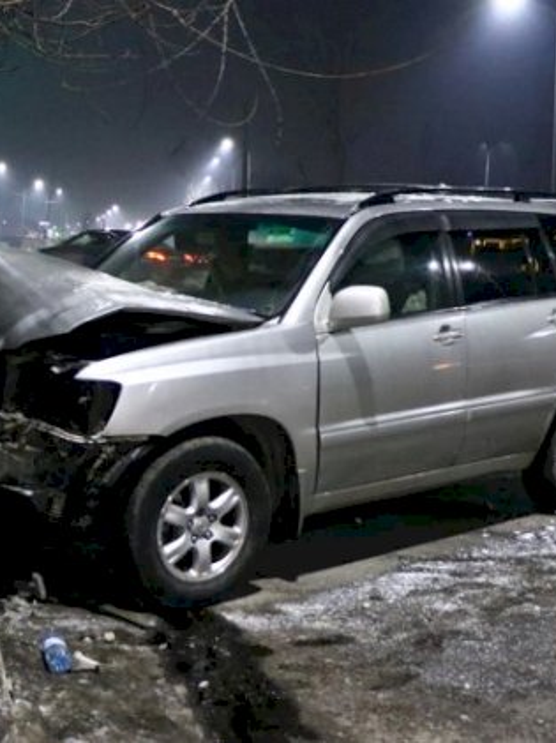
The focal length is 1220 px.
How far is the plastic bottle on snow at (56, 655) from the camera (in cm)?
463.3
